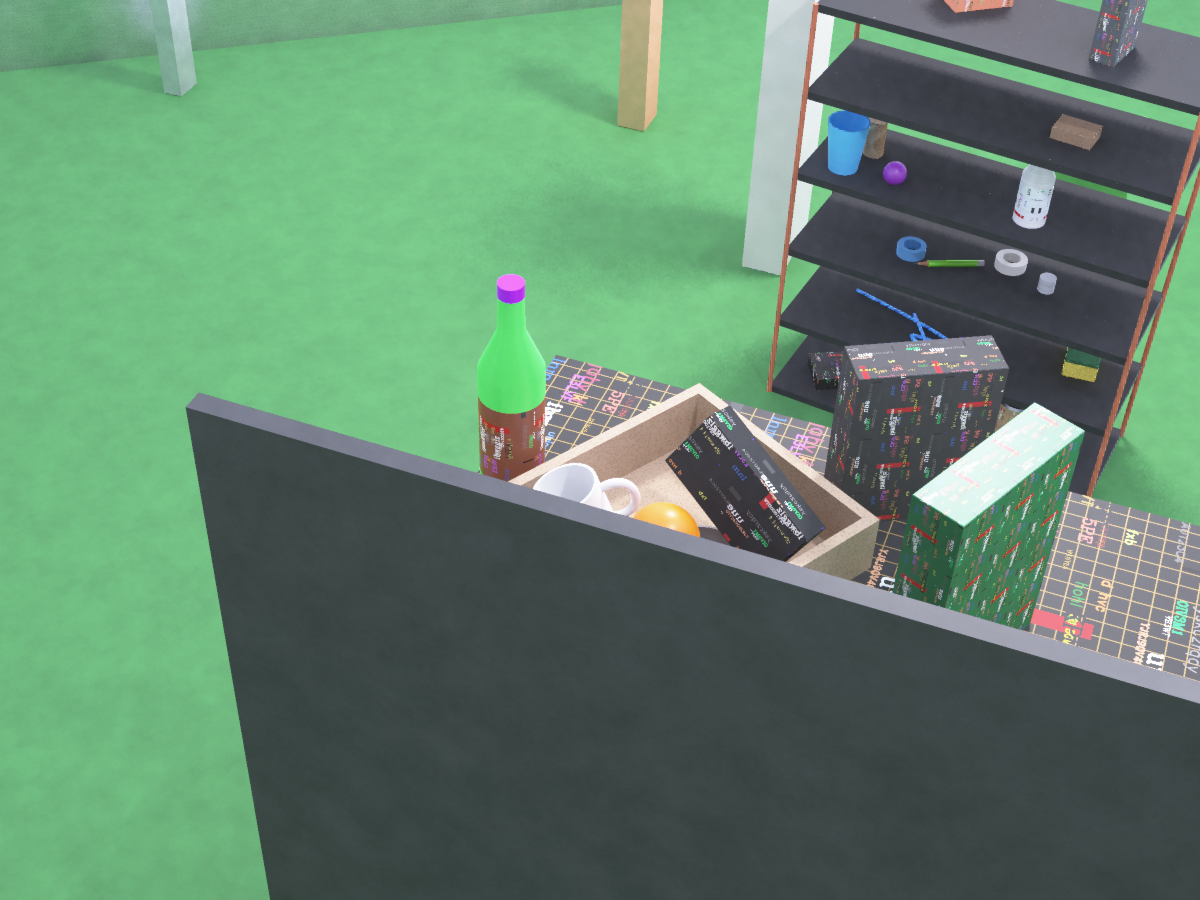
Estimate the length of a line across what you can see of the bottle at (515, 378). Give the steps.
True size ≈ 7.4 cm
Edge pixels: (478, 378), (545, 378)
Size in the image = 545 − 478 = 67 px
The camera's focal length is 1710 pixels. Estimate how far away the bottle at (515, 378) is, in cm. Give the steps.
Depth = focal length × true size ÷ size in the image = 1710 × 7.4 ÷ 67 = 188.9 cm
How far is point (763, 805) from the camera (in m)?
1.402
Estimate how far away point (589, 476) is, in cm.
190.3
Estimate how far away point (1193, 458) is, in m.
3.165
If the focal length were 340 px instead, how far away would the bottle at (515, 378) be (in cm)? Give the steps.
Depth = focal length × true size ÷ size in the image = 340 × 7.4 ÷ 67 = 37.6 cm
